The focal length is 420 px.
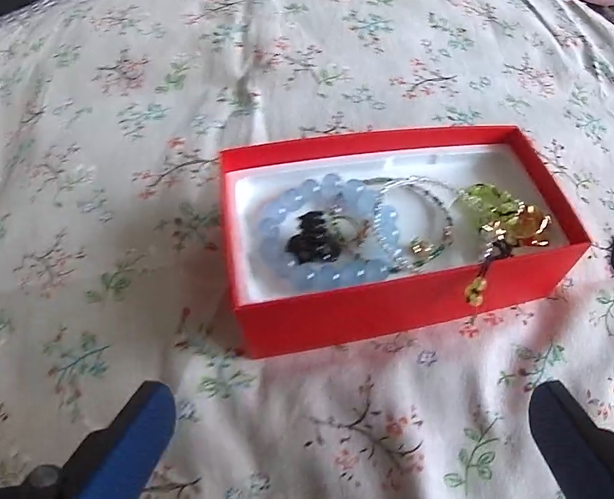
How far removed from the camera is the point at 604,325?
0.659 feet

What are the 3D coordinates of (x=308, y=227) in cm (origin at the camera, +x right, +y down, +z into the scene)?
(0.1, -1.0, 18.7)

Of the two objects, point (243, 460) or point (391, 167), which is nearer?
point (243, 460)

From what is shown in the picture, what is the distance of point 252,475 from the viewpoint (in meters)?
0.17

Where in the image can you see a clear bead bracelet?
[400, 240]

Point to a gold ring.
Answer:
[532, 229]

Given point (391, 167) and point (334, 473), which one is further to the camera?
point (391, 167)

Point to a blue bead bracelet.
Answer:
(274, 246)

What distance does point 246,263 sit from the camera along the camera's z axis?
0.19 meters

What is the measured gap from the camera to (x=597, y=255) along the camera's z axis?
0.766 ft

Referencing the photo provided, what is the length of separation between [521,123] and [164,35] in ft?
1.05

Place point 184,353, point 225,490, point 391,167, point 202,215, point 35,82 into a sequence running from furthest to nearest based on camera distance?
point 35,82 > point 202,215 > point 391,167 > point 184,353 > point 225,490

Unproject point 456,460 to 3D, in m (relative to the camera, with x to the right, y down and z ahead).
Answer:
(0.068, 0.099, 0.171)

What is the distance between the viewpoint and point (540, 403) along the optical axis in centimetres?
9.5

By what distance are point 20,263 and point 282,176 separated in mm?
184

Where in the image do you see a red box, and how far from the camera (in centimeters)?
(367,314), 18.5 centimeters

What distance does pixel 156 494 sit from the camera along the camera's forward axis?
159 millimetres

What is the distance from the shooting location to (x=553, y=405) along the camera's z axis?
0.283ft

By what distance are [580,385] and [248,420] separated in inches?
6.84

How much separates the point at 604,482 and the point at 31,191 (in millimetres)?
351

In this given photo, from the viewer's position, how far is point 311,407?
18.9cm
